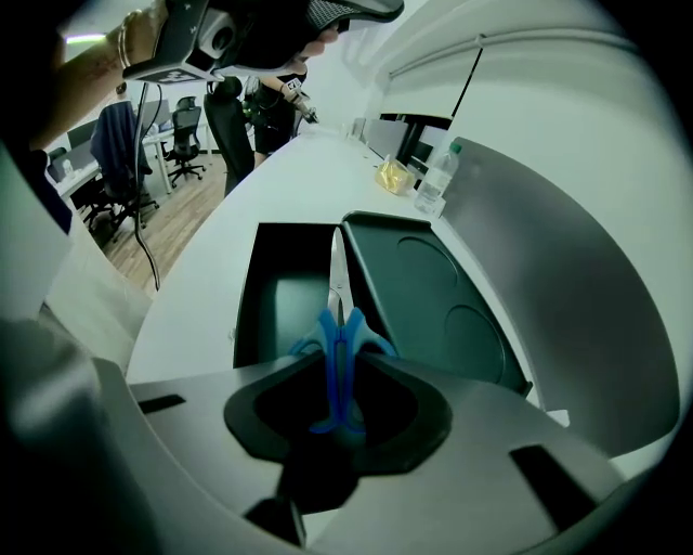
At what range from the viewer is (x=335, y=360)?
3.79 inches

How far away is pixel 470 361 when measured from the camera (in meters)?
0.11

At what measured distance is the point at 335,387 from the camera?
93 millimetres

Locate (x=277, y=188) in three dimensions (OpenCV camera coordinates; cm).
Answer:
(-16.4, -20.7, 34.7)

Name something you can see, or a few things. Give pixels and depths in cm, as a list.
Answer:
- container [285,289]: 19.0 cm

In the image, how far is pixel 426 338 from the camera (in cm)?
11.4

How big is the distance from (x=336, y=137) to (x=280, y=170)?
1.29 meters

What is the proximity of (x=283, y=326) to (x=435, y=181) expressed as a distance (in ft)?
1.69

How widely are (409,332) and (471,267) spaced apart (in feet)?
1.17

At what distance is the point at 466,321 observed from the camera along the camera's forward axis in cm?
13.5

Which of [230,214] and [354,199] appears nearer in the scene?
[230,214]

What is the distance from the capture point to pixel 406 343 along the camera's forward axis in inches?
4.28

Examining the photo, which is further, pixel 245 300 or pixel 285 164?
pixel 285 164

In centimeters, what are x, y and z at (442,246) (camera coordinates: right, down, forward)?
(13.5, -3.9, 20.7)

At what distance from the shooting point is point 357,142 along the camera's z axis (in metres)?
1.30

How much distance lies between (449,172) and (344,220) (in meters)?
0.42

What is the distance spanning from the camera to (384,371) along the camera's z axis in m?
0.07

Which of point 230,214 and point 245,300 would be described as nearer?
point 245,300
